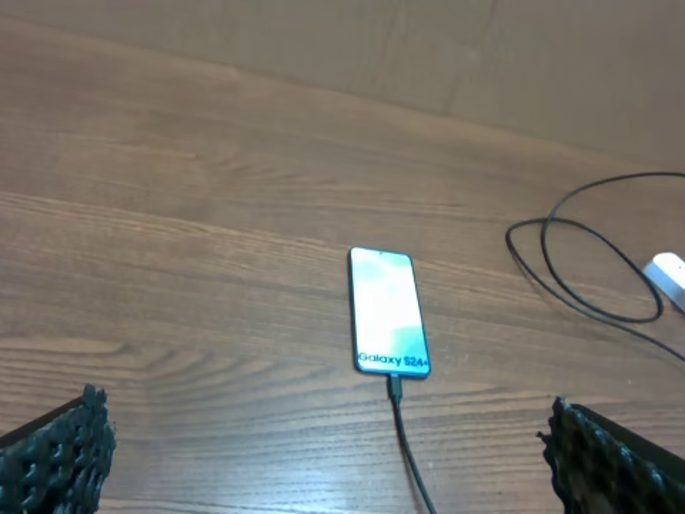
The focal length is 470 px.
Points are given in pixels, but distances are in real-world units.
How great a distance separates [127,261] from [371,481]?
0.995ft

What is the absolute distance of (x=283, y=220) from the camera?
0.547 meters

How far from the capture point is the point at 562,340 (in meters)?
0.534

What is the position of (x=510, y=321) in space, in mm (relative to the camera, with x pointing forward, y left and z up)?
(532, -191, -74)

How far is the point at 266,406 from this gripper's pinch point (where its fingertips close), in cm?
31.5

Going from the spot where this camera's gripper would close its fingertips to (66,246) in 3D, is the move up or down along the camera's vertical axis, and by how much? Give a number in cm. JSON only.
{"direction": "up", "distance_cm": 4.4}

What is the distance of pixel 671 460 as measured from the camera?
68mm

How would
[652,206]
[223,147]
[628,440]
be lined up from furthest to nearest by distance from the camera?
[652,206] → [223,147] → [628,440]

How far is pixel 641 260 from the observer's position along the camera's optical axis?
689 millimetres

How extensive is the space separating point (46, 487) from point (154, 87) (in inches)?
27.10

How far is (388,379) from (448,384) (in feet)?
0.207

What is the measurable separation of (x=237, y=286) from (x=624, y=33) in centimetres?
74.3

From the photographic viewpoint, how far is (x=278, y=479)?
13.92 inches

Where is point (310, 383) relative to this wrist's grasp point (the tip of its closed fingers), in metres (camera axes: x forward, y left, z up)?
(0.320, 0.026, -0.079)

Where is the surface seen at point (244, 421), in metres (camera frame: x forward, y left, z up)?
(0.376, 0.080, -0.135)

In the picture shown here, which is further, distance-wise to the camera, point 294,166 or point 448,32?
point 448,32

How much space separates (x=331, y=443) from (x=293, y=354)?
87 mm

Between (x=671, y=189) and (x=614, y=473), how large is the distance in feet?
3.282

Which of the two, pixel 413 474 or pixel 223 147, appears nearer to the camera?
pixel 413 474

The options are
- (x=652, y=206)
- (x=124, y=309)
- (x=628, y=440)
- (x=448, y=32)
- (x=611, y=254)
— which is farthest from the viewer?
(x=652, y=206)

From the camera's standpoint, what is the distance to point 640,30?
2.467 feet

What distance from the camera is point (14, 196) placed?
467 millimetres

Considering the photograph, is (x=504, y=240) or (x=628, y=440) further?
(x=504, y=240)

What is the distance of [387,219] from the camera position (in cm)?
59.9

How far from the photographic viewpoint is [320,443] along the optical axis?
0.381 metres

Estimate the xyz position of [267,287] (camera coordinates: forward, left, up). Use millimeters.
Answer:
(474, 77, -31)

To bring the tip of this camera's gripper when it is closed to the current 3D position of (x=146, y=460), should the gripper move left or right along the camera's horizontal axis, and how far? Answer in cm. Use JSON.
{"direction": "left", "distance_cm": 14.2}
